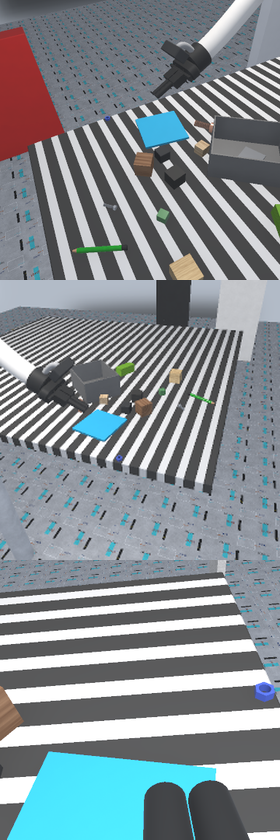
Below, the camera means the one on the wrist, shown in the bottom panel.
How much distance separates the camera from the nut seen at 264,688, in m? 0.221 metres
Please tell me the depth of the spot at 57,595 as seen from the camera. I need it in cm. 37.0 centimetres
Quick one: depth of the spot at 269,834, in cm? 15.3 centimetres
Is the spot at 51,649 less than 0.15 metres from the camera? Nope
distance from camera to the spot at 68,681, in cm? 25.6 centimetres
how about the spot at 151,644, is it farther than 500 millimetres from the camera Nope
